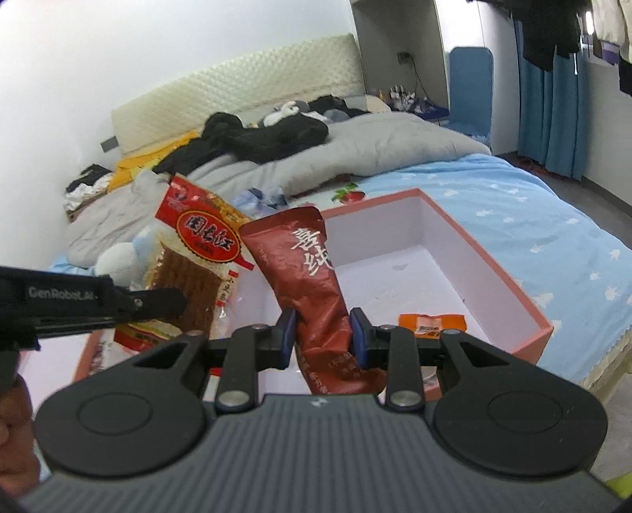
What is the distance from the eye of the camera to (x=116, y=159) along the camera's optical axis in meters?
1.829

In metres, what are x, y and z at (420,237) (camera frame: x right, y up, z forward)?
(0.182, 0.013, 0.515)

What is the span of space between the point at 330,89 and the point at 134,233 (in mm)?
1636

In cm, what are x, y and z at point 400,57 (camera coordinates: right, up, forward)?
(58.7, 136.5, 177.6)

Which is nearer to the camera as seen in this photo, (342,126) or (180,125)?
(342,126)

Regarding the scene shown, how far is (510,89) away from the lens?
162.2cm

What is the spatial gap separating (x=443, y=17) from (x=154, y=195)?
185.7 cm

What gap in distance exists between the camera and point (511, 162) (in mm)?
1907

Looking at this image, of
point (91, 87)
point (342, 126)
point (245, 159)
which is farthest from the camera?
point (91, 87)

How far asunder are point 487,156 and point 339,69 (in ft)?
4.670

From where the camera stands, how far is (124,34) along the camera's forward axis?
1.356 m

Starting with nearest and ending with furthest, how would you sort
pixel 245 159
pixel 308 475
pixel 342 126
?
pixel 308 475 → pixel 245 159 → pixel 342 126

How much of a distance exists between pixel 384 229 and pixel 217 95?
68.63 inches

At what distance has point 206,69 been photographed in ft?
5.288

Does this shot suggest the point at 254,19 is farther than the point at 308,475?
Yes

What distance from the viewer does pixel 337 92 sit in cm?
183.5

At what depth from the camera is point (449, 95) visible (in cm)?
157.6

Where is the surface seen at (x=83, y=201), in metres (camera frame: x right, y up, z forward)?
(-1.623, 0.292, 1.513)

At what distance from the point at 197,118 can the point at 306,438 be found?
82.26 inches

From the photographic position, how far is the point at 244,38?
1.602 metres

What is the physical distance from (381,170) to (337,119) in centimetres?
61.9

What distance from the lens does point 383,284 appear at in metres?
0.471

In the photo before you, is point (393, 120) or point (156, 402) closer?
point (156, 402)
